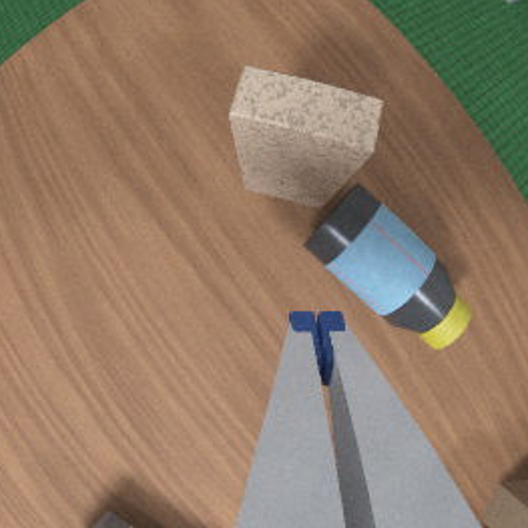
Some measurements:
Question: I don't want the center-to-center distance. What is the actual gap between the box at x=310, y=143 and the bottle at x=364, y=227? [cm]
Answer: 0.5

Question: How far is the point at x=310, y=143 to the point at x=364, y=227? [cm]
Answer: 6.3

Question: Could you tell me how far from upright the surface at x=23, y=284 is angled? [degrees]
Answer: 90

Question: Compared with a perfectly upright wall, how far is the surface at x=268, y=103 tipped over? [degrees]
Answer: 90

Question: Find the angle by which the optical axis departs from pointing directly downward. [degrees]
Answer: 1

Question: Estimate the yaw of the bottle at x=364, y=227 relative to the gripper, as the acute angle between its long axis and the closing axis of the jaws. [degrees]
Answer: 41

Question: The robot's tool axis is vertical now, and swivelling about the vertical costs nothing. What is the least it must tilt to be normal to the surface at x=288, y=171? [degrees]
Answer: 90

